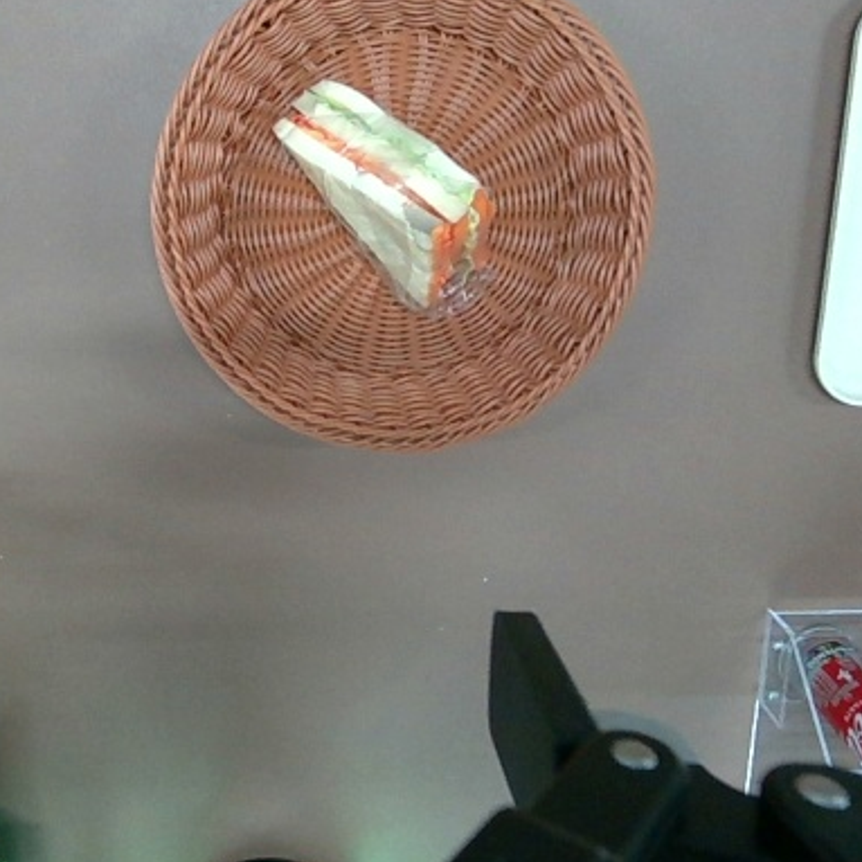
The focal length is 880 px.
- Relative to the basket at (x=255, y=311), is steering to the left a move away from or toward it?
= toward
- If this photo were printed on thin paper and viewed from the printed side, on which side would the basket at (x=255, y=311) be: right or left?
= left
